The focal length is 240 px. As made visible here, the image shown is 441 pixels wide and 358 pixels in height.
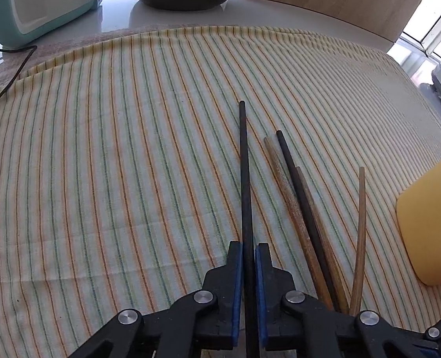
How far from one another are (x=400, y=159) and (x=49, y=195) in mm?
302

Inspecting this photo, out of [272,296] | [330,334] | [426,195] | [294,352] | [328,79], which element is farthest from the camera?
[328,79]

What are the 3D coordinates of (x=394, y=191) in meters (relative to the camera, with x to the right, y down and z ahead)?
(0.155, 0.010, 0.177)

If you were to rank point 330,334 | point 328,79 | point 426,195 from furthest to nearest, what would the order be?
1. point 328,79
2. point 426,195
3. point 330,334

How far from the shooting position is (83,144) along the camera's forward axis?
0.140 metres

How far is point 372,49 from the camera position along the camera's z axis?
0.342 meters

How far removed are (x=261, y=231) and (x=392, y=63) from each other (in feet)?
1.459

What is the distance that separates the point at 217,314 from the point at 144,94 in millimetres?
157

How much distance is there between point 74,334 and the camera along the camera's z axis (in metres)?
0.087

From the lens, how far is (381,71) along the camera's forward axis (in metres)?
0.305

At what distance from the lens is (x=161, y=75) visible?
18.4 centimetres

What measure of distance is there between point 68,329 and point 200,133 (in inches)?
5.70

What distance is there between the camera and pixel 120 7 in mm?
256

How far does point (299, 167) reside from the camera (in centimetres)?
16.0

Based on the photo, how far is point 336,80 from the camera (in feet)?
0.797

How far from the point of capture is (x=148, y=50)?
199mm

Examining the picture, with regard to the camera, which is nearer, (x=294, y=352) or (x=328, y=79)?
(x=294, y=352)

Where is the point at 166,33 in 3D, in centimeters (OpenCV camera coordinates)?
(-5.9, -15.0, 21.4)

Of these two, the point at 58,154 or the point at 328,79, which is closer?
the point at 58,154

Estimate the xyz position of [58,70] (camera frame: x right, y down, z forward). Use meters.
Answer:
(-0.148, -0.097, 0.166)

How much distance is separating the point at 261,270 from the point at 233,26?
25.8 centimetres

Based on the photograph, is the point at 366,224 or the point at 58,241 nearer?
the point at 58,241

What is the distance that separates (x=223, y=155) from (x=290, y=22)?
0.318 meters
